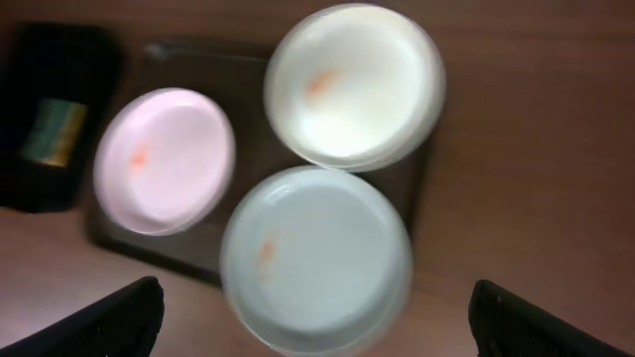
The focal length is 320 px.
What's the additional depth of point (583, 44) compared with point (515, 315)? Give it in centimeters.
26.9 centimeters
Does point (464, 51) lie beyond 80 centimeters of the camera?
no
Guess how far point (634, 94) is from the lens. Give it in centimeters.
32.2 centimeters
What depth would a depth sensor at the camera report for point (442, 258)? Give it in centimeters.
32.5 centimeters
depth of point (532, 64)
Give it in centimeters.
35.0 centimeters
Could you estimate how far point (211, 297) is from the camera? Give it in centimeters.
36.7 centimeters
